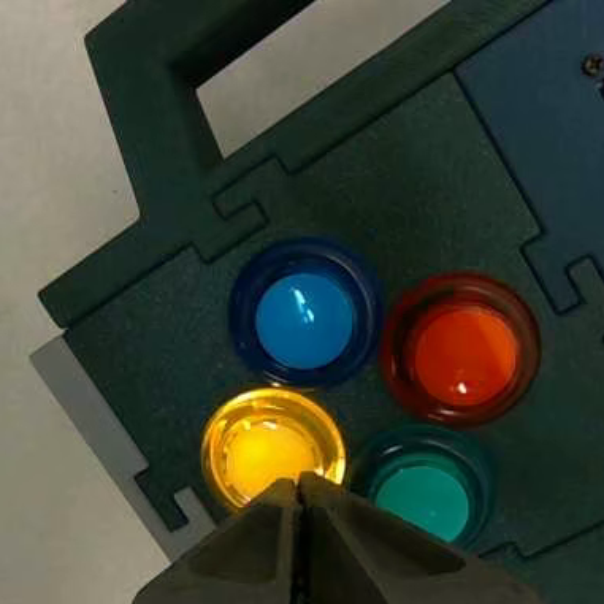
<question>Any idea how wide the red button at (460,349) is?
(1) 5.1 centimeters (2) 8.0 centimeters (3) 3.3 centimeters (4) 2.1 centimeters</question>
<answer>(3) 3.3 centimeters</answer>
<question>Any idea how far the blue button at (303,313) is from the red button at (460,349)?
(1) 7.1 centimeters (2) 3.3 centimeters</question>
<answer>(2) 3.3 centimeters</answer>
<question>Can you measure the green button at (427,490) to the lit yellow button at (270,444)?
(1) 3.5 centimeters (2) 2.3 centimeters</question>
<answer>(1) 3.5 centimeters</answer>
